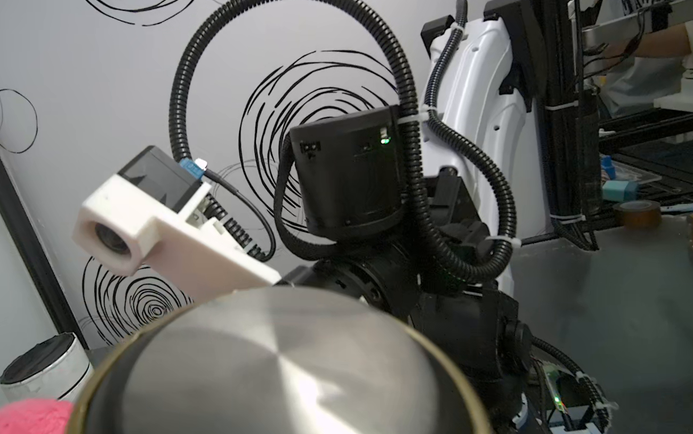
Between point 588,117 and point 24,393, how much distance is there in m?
0.84

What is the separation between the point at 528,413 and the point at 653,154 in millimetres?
769

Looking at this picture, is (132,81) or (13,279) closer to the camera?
(132,81)

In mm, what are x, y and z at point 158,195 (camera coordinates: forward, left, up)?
(144, 83, 9)

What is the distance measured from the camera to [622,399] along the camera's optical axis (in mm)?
431

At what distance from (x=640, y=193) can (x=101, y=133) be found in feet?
3.35

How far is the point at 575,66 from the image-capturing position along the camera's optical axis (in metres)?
0.60

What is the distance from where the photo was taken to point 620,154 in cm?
96.6

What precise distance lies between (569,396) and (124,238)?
47.4 cm

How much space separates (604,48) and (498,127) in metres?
0.33

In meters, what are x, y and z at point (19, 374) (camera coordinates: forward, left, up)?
(0.267, 0.278, -0.127)

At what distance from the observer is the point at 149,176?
14.5cm

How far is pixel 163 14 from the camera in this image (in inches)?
21.23

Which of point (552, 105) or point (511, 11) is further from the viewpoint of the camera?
point (552, 105)

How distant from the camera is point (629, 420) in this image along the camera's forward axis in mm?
412

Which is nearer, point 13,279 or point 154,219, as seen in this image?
point 154,219

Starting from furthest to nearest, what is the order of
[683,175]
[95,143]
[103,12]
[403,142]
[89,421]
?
[683,175], [95,143], [103,12], [403,142], [89,421]

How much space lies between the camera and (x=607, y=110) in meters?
1.33

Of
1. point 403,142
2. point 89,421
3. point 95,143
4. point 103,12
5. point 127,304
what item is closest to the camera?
point 89,421

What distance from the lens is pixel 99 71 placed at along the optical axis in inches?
22.04

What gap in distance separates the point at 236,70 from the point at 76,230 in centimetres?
51.5

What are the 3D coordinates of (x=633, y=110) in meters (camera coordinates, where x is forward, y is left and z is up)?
(1.239, -0.839, 0.310)

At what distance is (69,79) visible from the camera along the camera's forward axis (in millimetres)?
560
